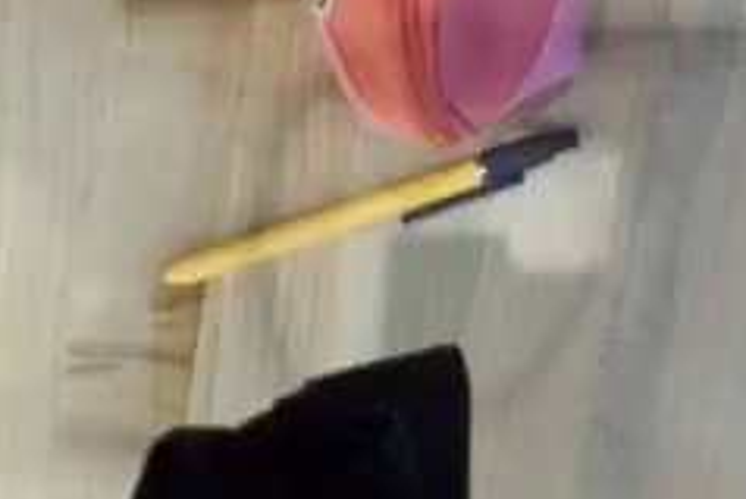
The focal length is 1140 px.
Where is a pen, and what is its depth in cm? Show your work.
Location: (496, 171)
Edges: (166, 285), (577, 141)
Size in the image = √((577 - 166)² + (285 - 141)²) = 435 px
True size ≈ 14.7 cm
Distance = focal length · true size / size in the image = 1140 · 14.7 / 435 = 38.5 cm
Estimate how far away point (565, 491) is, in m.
0.389
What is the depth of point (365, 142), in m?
0.383
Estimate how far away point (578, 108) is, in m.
0.375
